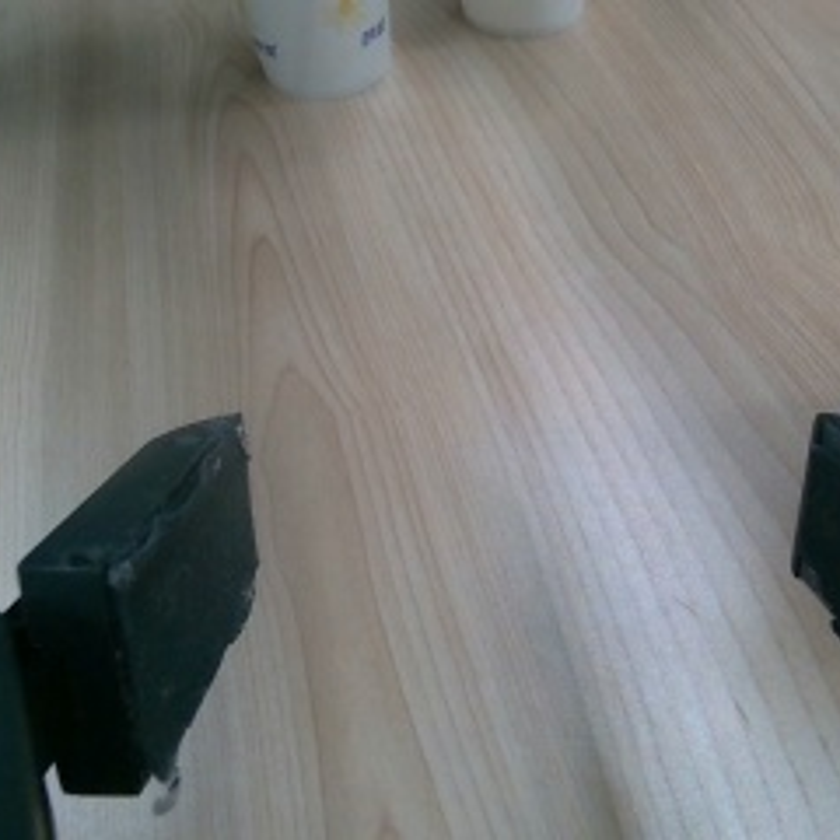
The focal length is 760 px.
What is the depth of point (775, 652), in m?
0.173
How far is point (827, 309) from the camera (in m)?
0.228
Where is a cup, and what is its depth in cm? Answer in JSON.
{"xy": [323, 40], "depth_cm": 28.9}
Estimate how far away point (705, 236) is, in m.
0.248
